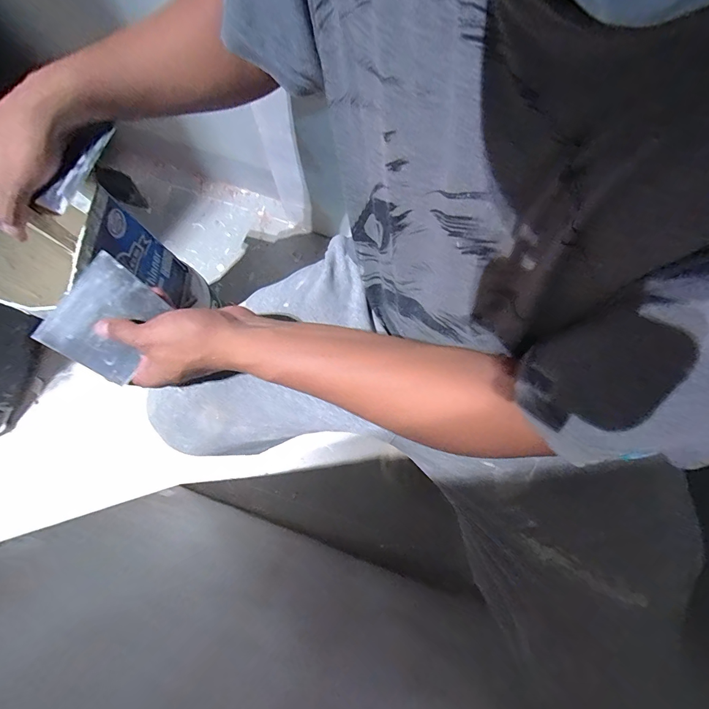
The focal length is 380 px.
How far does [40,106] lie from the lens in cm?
32.1

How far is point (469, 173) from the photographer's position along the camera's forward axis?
0.714ft

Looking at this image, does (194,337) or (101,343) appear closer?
(194,337)

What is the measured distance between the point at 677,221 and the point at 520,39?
0.327 ft

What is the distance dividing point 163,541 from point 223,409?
0.320m

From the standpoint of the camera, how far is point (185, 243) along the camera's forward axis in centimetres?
86.4

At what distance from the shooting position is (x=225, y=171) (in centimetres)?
83.5

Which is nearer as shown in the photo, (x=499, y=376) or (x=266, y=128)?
(x=499, y=376)

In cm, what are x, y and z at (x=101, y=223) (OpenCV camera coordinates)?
(-28.9, -15.0, 43.7)

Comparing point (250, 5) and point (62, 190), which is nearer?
point (250, 5)

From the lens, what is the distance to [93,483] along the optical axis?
0.976 m

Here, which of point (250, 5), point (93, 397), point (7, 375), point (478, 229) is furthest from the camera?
point (93, 397)

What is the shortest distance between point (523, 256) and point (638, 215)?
0.068 meters

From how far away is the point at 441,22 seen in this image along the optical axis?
0.184 metres

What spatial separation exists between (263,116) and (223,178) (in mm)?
344

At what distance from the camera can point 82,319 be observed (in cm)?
33.9

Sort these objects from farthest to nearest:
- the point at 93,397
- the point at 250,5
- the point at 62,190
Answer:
1. the point at 93,397
2. the point at 62,190
3. the point at 250,5

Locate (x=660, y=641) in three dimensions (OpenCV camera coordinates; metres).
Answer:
(0.246, 0.231, 0.307)

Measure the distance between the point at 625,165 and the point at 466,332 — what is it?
173 mm

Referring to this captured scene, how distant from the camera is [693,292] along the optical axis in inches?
6.32

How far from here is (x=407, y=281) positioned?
32.8 cm

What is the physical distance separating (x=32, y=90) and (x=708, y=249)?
0.476 m

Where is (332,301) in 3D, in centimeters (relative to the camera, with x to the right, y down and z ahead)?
(-2.5, -5.9, 42.4)
